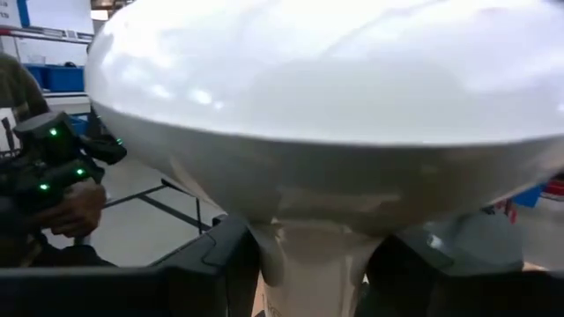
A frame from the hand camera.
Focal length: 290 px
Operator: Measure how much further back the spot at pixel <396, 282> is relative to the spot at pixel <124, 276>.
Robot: 40 mm
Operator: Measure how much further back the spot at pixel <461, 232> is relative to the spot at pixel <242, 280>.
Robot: 137 mm
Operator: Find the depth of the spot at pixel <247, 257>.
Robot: 74 mm
